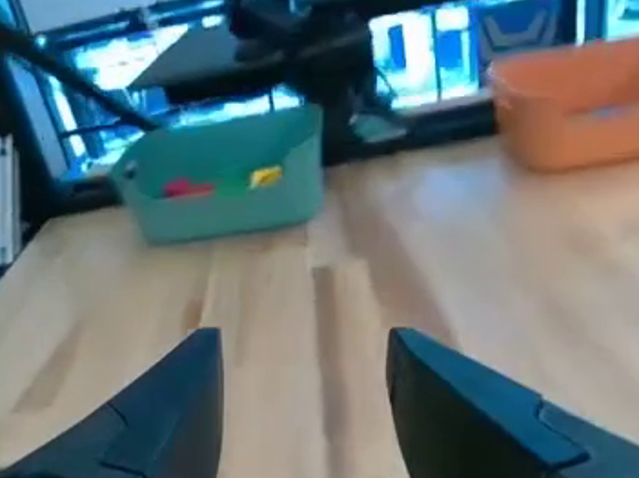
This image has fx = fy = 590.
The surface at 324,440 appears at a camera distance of 32.0 centimeters.
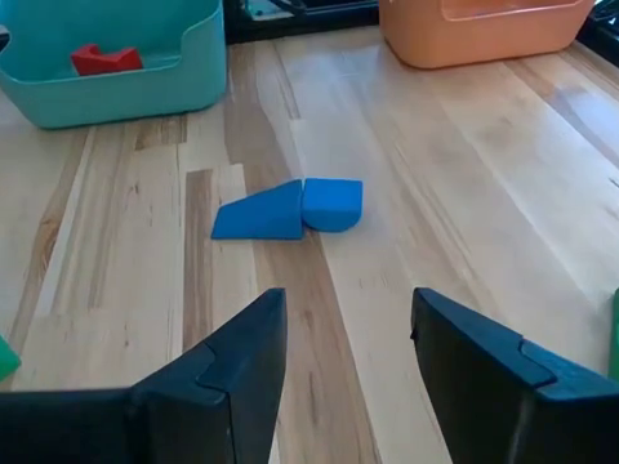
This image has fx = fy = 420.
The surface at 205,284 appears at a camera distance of 25.1 centimeters.
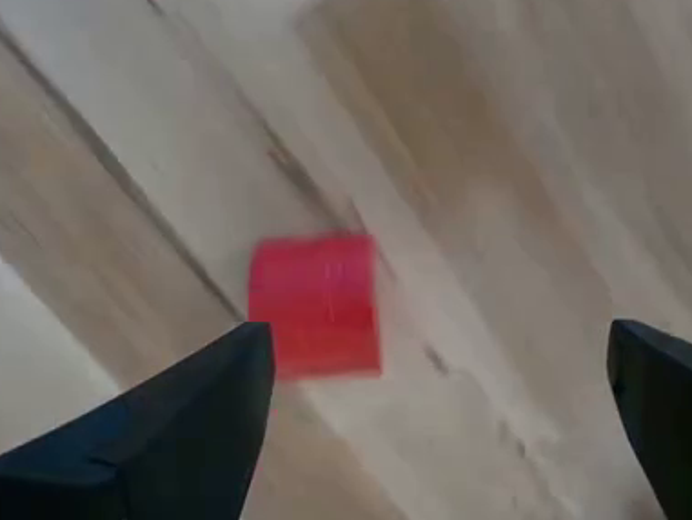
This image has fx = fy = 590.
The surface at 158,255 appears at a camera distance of 16.2 centimeters.
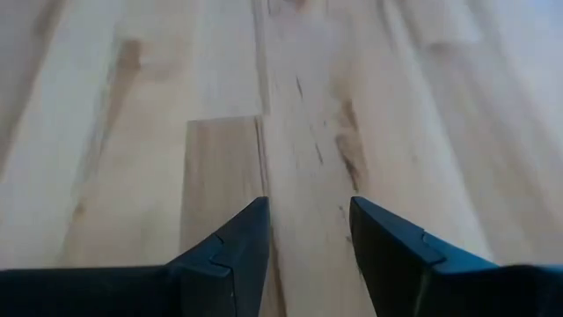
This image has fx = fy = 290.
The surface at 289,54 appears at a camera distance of 16.6 centimeters.
